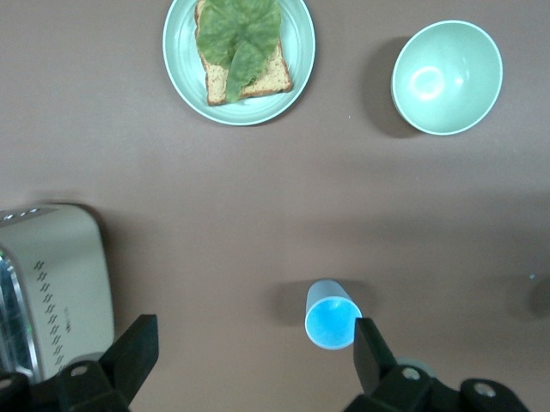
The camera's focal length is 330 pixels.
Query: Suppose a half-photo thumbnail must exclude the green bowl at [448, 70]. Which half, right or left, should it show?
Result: Left.
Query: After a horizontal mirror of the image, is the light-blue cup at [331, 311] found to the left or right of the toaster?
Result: Left.
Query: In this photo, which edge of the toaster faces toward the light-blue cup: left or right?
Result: Right.
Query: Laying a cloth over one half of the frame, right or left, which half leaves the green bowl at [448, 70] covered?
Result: Right.
